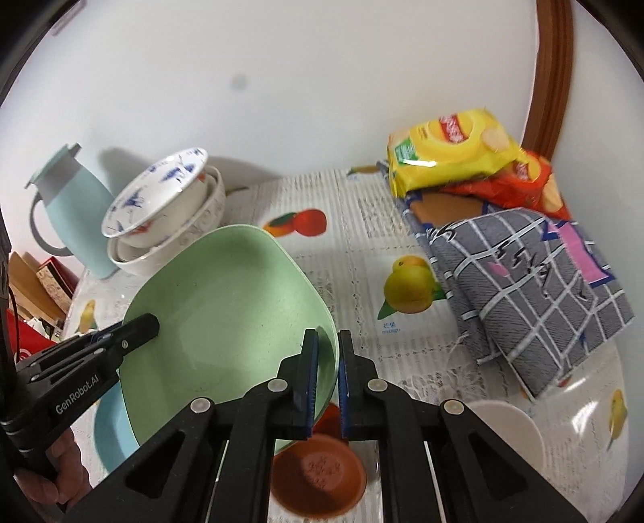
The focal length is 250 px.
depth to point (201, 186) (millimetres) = 264
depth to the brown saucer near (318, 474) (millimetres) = 144
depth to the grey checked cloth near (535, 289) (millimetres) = 183
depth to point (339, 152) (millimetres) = 368
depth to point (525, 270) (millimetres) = 191
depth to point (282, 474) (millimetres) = 136
